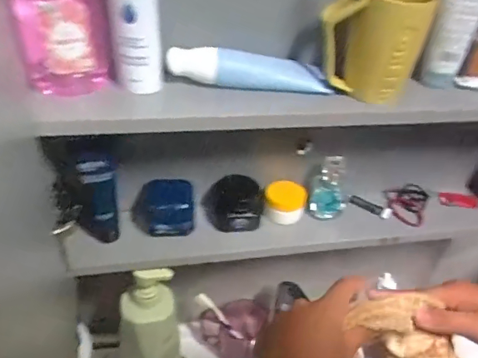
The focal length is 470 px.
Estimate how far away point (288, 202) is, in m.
0.636
